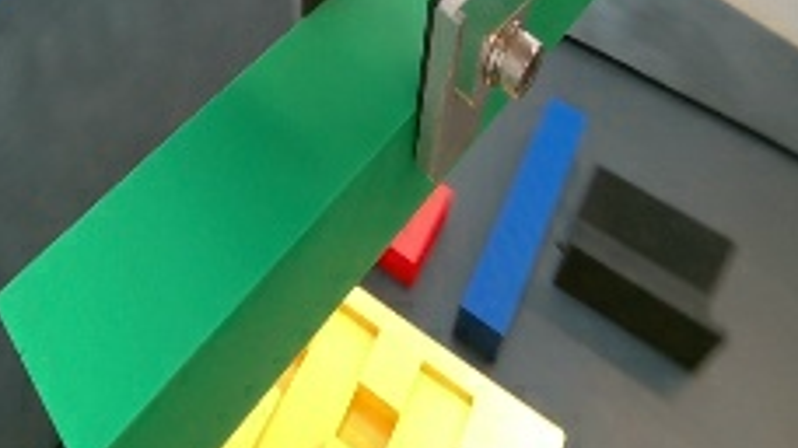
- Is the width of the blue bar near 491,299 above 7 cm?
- Nope.
